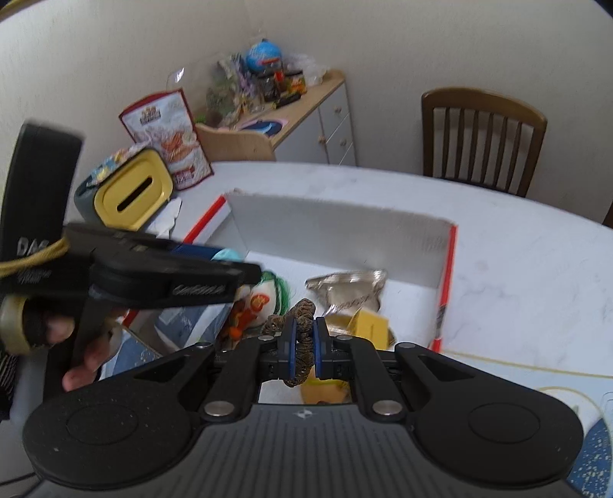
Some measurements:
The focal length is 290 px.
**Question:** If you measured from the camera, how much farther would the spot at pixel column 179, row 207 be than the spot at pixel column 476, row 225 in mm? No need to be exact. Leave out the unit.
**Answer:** 178

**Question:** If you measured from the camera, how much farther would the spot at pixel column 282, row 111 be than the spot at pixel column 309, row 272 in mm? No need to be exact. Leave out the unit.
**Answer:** 381

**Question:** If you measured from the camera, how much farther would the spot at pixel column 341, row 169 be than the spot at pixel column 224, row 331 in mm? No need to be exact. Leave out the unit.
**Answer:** 249

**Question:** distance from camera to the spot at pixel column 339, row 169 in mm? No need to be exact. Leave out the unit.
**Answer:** 526

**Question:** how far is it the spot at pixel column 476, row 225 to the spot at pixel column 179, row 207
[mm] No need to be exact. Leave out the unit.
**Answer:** 549

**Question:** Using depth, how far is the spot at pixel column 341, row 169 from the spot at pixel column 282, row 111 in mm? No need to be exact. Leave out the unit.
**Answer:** 366

